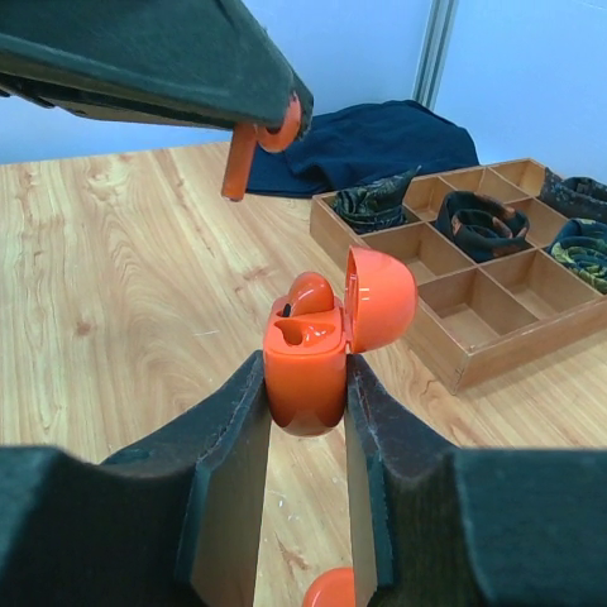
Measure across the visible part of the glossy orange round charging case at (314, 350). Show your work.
Physical size ≈ 4.7 cm
Opposite edges: (271, 410), (385, 254)
Size in pixels = √((385 − 271)² + (410 − 254)²) = 193 px
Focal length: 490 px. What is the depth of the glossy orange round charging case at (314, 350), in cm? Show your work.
Distance = focal length × physical size ÷ size in pixels = 490 × 4.7 ÷ 193 = 11.9 cm
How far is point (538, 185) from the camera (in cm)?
66.9
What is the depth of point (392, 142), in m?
0.74
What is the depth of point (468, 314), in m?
0.48
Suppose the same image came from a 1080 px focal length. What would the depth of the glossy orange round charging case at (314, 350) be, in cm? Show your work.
Distance = focal length × physical size ÷ size in pixels = 1080 × 4.7 ÷ 193 = 26.3 cm
